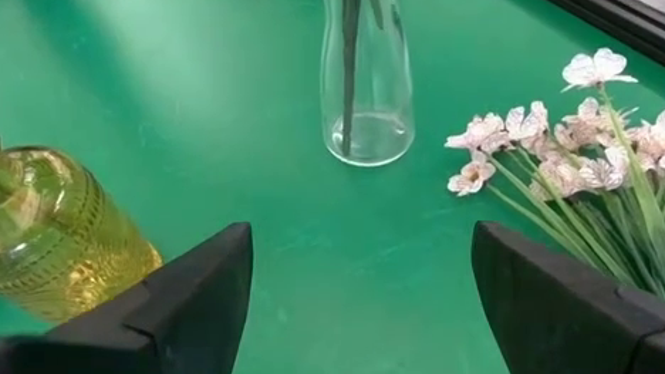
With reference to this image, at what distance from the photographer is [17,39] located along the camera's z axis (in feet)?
1.46

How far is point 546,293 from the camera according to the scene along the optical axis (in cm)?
7.9

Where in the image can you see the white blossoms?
(588, 154)

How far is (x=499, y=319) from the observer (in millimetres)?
95

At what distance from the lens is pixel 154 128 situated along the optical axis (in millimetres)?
348

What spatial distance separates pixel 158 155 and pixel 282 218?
0.11 metres

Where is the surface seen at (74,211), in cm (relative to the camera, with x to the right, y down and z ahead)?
(-11.2, 1.0, 19.6)

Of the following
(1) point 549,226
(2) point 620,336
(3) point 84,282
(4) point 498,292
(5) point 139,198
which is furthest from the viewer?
(5) point 139,198

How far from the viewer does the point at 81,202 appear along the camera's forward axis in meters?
0.20

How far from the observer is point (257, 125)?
33.8 cm

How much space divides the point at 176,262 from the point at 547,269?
0.211ft

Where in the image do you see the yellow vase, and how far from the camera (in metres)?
[20,233], 0.181 metres

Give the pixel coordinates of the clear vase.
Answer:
(361, 41)

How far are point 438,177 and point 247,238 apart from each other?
0.21m

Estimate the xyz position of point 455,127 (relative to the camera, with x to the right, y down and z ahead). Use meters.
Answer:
(0.084, -0.041, 0.317)

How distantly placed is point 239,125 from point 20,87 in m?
0.22

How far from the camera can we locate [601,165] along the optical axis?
24.8 centimetres

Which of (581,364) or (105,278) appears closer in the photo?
(581,364)

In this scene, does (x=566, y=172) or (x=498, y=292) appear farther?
(x=566, y=172)

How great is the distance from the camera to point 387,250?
0.880 ft
